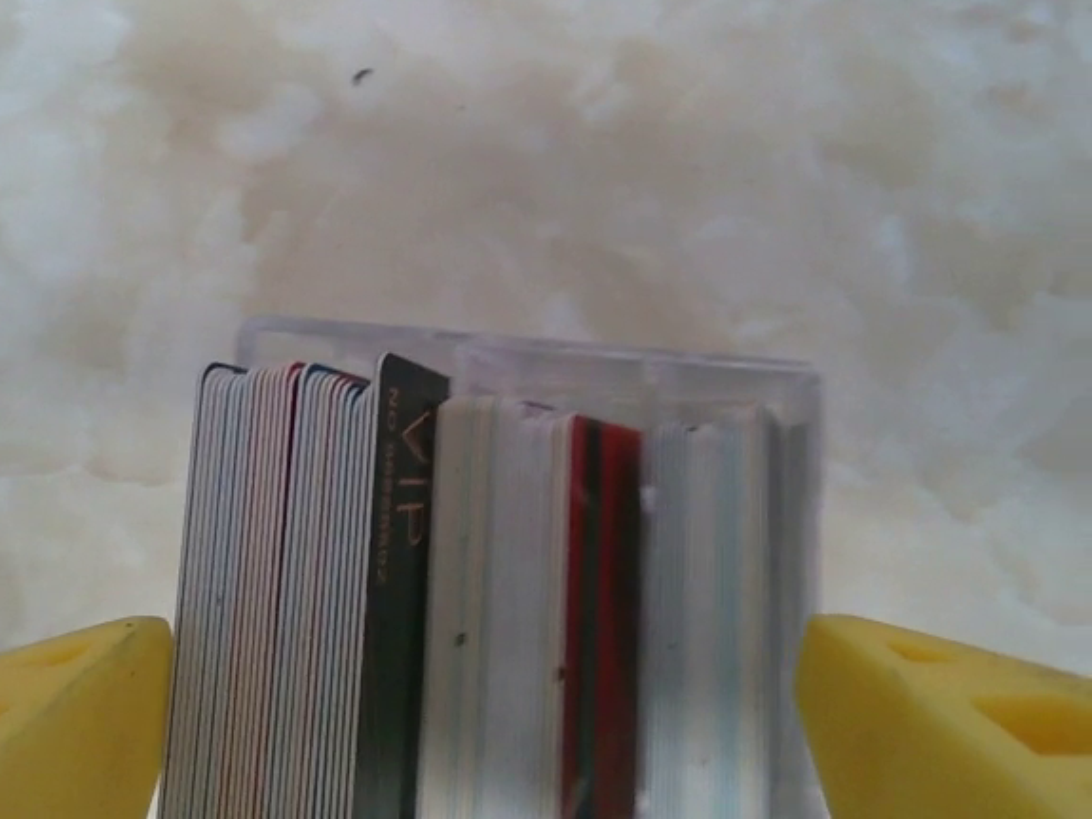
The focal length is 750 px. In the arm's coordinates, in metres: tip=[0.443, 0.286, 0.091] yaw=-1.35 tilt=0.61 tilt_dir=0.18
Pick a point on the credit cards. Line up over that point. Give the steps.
Credit cards: pixel (447, 591)
Going straight down, the gripper lands at: (486, 634)
Error right in the image ≈ -0.006 m
Error up in the image ≈ 0.005 m
Image right, in the arm's axes = (cos(yaw), sin(yaw)) = (cos(-1.35), sin(-1.35)) = (0.219, -0.976)
Image up, in the arm's axes = (-sin(yaw), cos(yaw)) = (0.976, 0.219)
Move = error right × image right + error up × image up = -0.006 × (0.219, -0.976) + 0.005 × (0.976, 0.219) = (0.004, 0.007) m
Target = tip + move = (0.443, 0.286) + (0.004, 0.007) = (0.447, 0.293) m
Distance to move = √(0.004² + 0.007²) = 0.008 m
Lined up already (within 0.02 m)? 0.008 < 0.02, so yes
